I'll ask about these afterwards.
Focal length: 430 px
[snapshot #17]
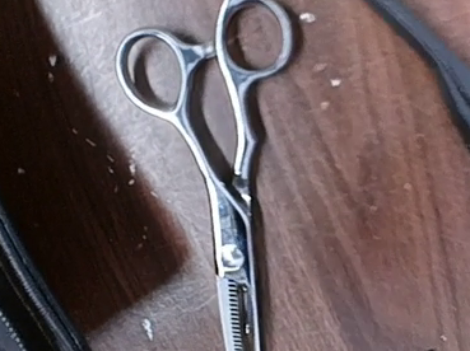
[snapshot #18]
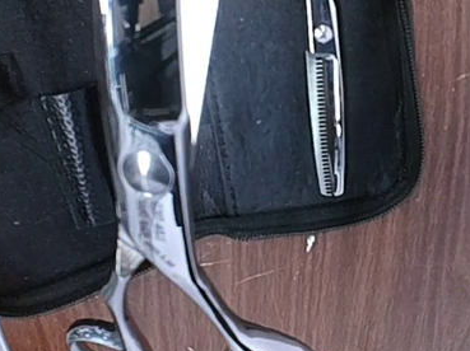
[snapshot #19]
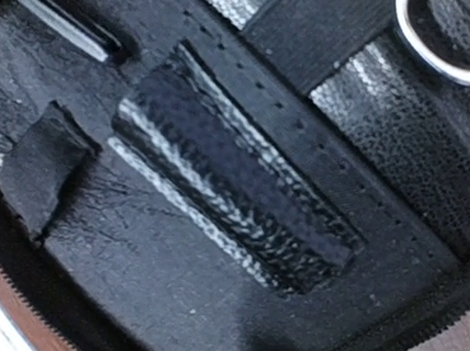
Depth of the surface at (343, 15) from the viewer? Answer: 2.6 inches
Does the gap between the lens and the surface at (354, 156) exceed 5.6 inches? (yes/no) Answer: No
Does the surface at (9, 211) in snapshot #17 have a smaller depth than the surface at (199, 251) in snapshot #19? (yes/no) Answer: No
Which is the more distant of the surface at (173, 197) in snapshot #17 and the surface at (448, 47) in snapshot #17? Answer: The surface at (173, 197) in snapshot #17
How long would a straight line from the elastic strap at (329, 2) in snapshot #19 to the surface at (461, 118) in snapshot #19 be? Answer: 1.2 inches
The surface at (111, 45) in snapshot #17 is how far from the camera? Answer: 5.4 inches
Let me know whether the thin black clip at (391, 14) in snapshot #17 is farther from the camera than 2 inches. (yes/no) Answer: Yes
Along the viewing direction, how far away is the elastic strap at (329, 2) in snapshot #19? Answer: 2.6 inches
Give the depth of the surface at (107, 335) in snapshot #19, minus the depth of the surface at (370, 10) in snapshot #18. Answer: -1.3 inches
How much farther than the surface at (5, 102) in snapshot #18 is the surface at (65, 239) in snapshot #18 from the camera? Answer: 1.1 inches
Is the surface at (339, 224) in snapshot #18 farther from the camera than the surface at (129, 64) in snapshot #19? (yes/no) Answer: Yes
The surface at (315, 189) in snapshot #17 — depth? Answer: 5.3 inches
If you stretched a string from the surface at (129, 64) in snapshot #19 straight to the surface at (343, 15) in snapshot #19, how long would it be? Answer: 1.8 inches
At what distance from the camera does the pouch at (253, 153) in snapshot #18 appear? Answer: 7.2 inches
